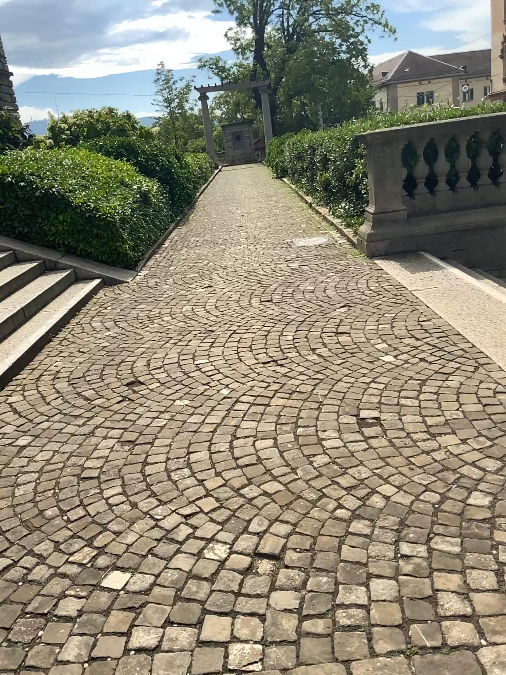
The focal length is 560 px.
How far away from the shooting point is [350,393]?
10.9 feet

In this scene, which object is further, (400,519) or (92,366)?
(92,366)

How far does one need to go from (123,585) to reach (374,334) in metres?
2.74

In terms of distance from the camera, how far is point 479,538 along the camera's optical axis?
2029 millimetres

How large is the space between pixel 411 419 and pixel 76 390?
7.48 feet

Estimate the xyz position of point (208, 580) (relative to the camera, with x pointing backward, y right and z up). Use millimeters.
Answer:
(-1994, -155, -888)

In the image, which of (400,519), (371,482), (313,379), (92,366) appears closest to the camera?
(400,519)

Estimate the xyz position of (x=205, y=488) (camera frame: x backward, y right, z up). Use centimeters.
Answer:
(-255, -21, -72)

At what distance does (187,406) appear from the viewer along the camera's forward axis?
342 cm

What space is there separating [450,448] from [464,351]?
126 centimetres

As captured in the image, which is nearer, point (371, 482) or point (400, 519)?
point (400, 519)

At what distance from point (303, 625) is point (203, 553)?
1.68ft

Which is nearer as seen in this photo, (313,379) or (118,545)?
(118,545)

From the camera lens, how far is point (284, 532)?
2.18m

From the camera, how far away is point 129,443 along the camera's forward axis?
3.06m

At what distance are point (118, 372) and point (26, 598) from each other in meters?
2.24

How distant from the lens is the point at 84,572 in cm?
212

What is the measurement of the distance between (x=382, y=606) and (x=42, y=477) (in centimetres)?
182

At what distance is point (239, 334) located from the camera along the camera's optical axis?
4.58 m

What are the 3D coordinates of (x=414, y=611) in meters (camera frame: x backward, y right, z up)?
(-1.76, 0.51, -0.88)

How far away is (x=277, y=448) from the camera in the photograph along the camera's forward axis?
2812 mm

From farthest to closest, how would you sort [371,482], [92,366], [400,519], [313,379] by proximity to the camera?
[92,366] > [313,379] > [371,482] > [400,519]

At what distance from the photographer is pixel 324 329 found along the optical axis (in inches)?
175
